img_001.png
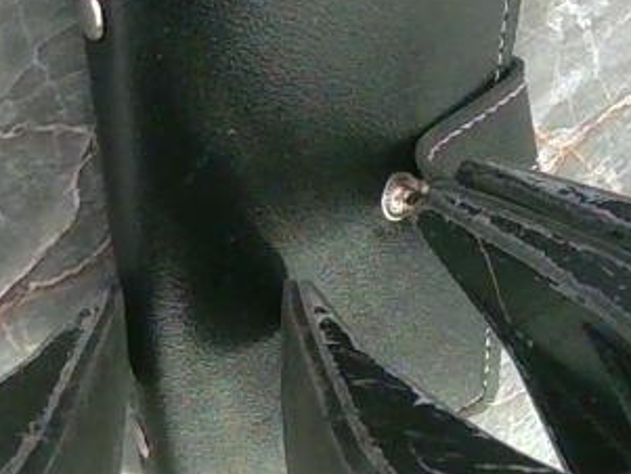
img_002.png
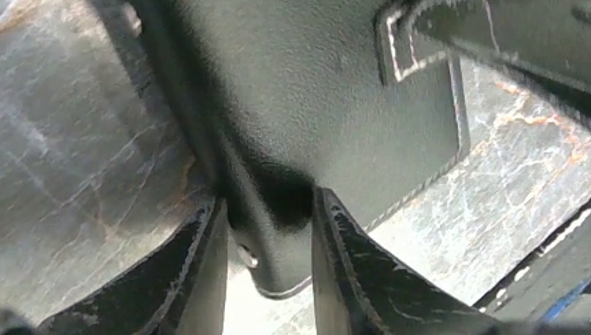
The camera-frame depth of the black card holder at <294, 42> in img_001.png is 13.3 cm.
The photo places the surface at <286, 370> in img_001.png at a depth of 13.4 cm.
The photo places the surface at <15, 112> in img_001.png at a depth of 13.0 cm.
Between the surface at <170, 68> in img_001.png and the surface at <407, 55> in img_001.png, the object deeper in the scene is the surface at <407, 55> in img_001.png.
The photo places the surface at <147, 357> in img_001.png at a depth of 14.5 cm.
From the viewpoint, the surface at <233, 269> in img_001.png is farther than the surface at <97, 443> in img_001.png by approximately 3.9 cm.
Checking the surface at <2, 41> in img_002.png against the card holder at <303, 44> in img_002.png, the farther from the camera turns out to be the card holder at <303, 44> in img_002.png.
